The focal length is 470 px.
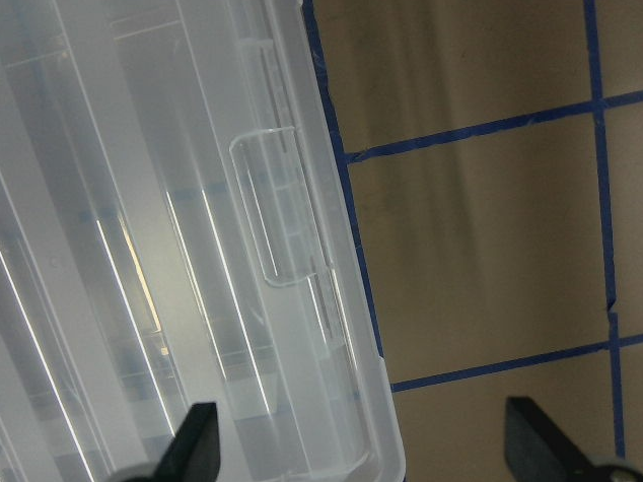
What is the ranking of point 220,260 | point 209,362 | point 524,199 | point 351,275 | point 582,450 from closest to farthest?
point 351,275, point 220,260, point 209,362, point 524,199, point 582,450

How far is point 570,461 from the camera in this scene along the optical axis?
11.0 cm

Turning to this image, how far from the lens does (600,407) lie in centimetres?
49.7

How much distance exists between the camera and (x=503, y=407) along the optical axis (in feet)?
1.627

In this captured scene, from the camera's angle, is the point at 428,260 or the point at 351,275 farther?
the point at 428,260

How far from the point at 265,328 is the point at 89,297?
0.440ft

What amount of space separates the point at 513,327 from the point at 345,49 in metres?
0.314

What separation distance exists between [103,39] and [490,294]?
0.397 metres

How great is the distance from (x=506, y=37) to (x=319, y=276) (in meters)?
0.289

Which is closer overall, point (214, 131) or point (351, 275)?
point (351, 275)

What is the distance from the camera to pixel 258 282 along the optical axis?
313mm

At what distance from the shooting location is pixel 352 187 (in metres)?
0.442

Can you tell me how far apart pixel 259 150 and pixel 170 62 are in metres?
0.095

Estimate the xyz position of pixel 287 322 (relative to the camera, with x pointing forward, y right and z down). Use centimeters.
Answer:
(31.1, -2.2, 5.3)

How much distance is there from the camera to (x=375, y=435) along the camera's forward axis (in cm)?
29.6

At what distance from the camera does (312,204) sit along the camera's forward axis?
0.871ft

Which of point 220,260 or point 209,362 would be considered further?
point 209,362

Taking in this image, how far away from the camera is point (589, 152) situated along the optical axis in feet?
1.427

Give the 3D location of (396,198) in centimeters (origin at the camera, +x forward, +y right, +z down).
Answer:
(44.3, 7.0, -4.0)

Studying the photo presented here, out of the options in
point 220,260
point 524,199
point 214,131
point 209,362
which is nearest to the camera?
point 214,131

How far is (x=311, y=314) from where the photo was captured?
0.297m

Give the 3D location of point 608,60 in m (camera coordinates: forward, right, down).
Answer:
(0.416, 0.255, -0.161)

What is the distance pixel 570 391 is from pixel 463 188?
24.8cm
